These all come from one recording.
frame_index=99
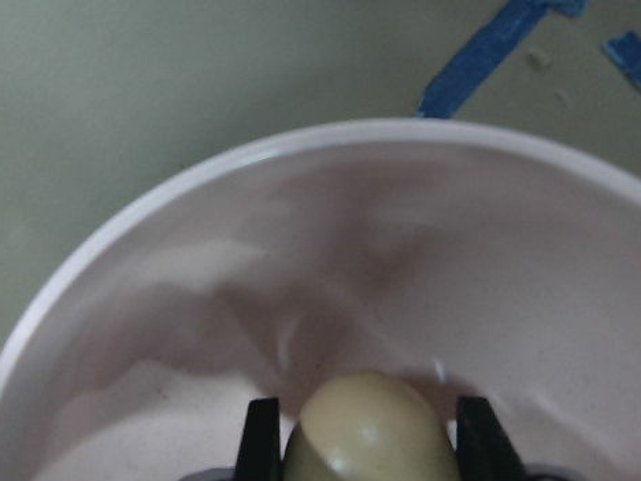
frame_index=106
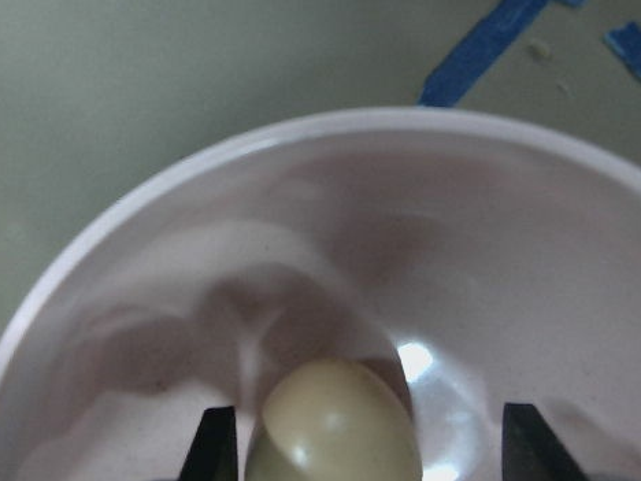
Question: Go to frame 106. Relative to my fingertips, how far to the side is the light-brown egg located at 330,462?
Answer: Left: 10 mm.

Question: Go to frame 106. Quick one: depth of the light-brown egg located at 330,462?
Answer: 137 mm.

